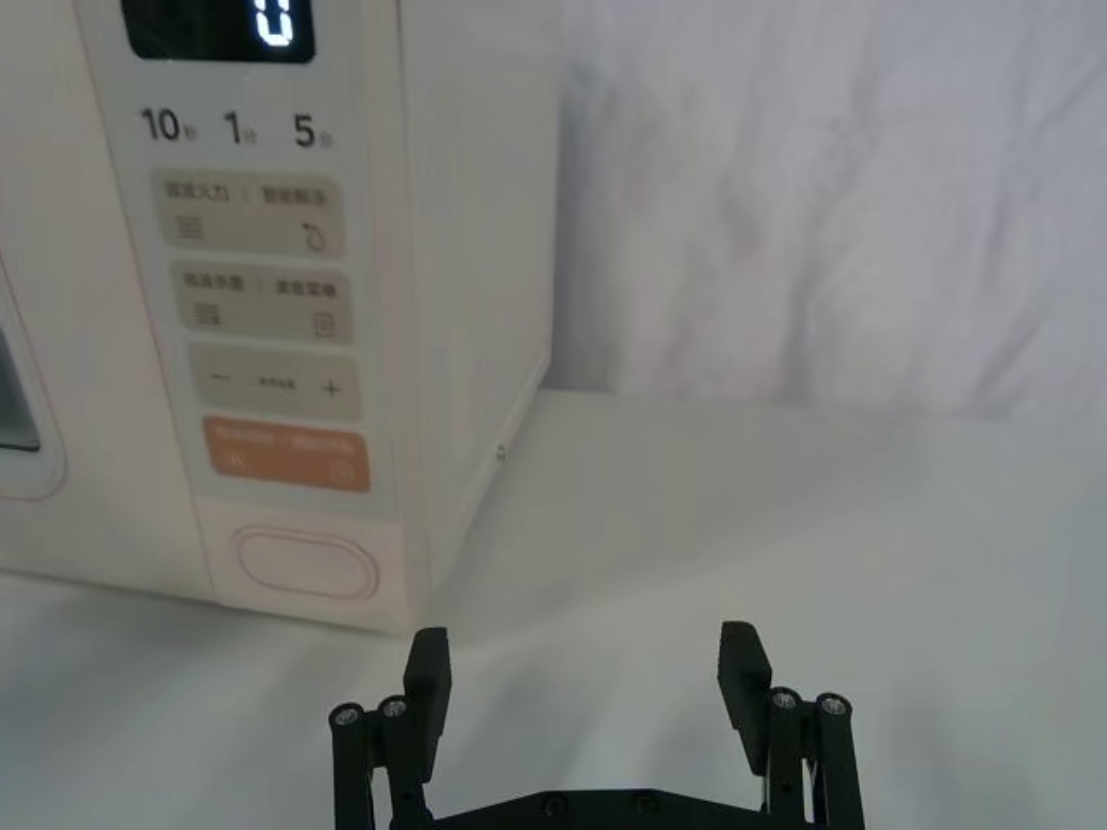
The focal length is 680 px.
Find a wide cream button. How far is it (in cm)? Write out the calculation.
Position in the image: (307, 564)
Endpoints: (237, 553), (378, 573)
Apparent size = sqrt((378 - 237)^2 + (573 - 553)^2) = 142 px
Physical size: about 5.5 cm
Depth = focal length * physical size / apparent size = 680 * 5.5 / 142 = 26.3 cm
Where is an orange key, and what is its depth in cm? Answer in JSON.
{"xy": [286, 453], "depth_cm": 22.8}
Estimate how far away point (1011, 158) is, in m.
0.468
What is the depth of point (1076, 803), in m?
0.218
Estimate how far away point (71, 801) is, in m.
0.207
